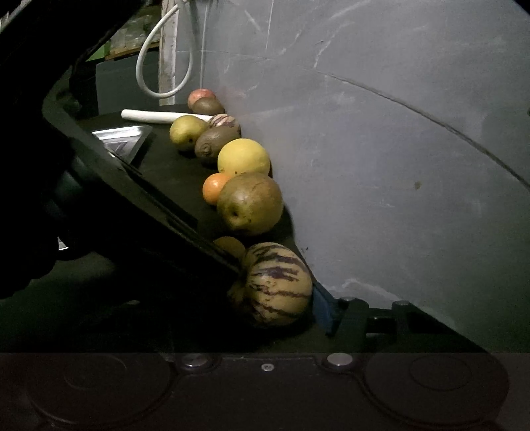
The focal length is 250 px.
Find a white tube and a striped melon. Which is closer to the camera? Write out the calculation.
White tube: at (159, 116), depth ≈ 39.7 cm
Striped melon: at (275, 285), depth ≈ 11.7 cm
Compare the depths: 11.7 < 39.7
Closer: striped melon
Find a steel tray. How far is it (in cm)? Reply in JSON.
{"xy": [126, 141], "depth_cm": 34.5}
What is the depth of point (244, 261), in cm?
13.1
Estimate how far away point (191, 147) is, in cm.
30.5
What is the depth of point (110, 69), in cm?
78.1
